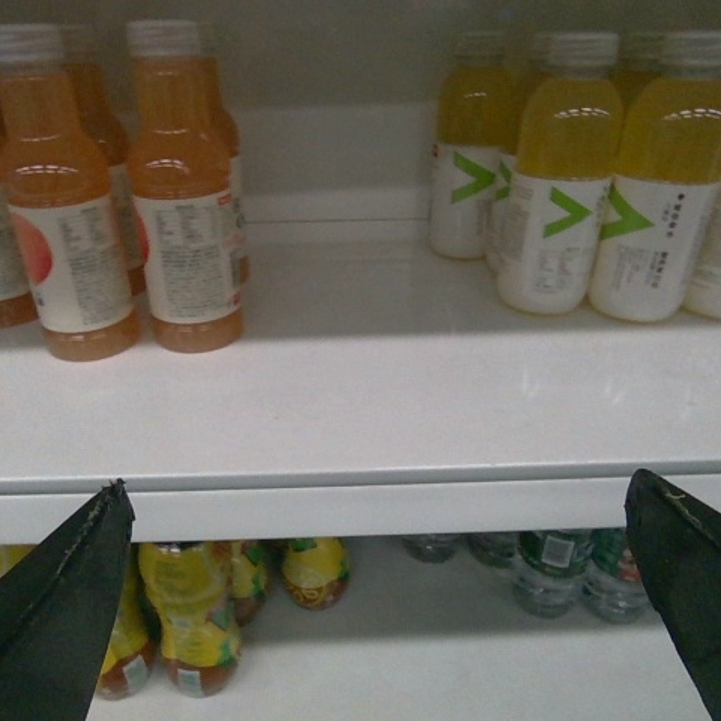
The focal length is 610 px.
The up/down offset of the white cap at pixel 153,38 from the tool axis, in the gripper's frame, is 6.5 centimeters up.
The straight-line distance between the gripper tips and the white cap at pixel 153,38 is 32.4 centimeters.
